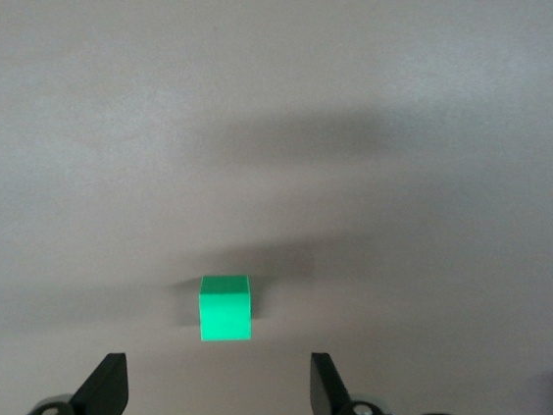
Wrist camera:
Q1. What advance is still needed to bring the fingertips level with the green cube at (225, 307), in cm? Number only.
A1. 8.9

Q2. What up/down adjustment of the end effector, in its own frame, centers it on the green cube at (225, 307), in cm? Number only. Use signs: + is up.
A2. 0.9

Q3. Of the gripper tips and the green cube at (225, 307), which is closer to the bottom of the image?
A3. the gripper tips

